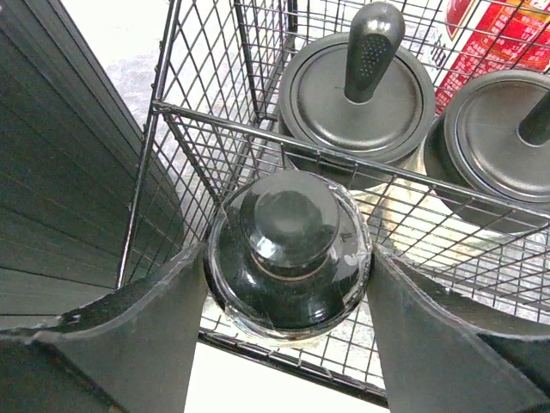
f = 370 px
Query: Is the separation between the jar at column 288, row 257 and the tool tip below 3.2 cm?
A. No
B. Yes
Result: A
